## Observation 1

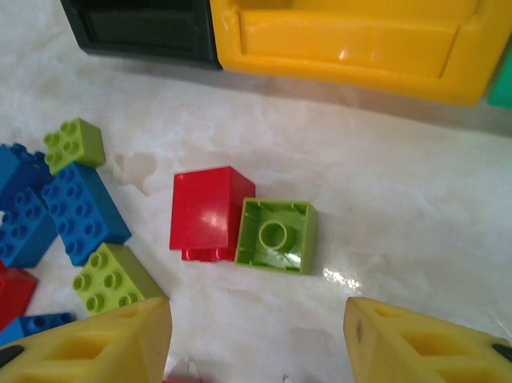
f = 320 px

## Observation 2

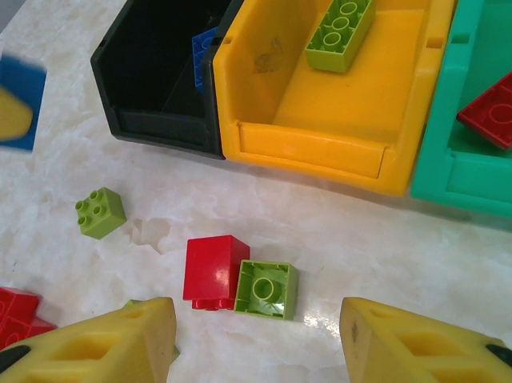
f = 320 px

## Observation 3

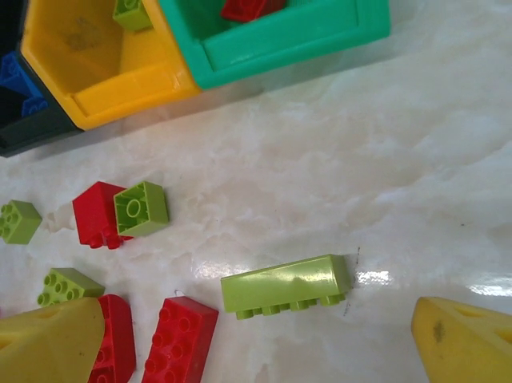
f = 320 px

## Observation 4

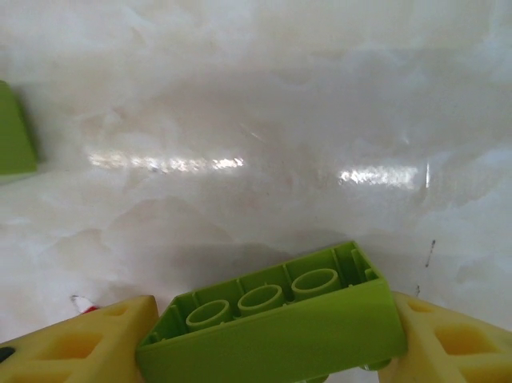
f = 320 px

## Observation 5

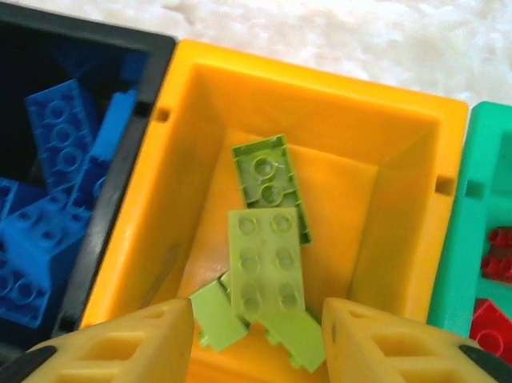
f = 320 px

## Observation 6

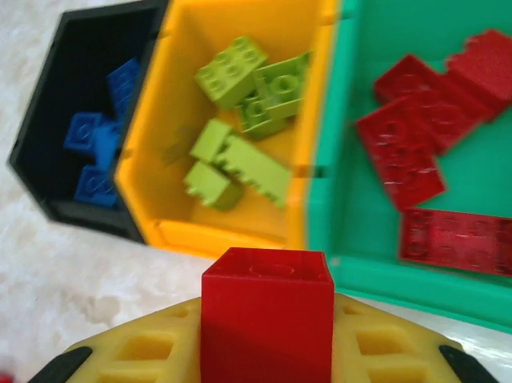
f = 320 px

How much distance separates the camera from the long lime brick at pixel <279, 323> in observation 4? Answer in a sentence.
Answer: Its depth is about 7.1 cm.
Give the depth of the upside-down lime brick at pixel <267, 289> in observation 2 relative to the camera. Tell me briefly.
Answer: Depth: 19.3 cm.
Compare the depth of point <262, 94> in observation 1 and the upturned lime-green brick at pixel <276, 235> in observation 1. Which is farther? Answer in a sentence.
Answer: The more distant is point <262, 94> in observation 1.
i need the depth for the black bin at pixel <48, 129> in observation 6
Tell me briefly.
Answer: Roughly 26.4 cm from the viewpoint.
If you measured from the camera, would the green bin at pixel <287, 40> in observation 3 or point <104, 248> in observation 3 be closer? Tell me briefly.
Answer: The green bin at pixel <287, 40> in observation 3.
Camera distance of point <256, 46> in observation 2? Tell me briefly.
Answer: 20.9 cm, roughly.
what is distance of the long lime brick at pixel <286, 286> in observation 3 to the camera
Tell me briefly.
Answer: 15.8 cm from the camera.
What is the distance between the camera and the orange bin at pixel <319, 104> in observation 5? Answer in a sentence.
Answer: It's roughly 13.3 cm from the lens.
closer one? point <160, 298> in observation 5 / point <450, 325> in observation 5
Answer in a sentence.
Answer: Point <450, 325> in observation 5 sits closer.
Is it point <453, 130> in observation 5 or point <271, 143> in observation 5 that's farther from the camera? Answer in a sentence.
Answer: Point <271, 143> in observation 5, it's more distant.
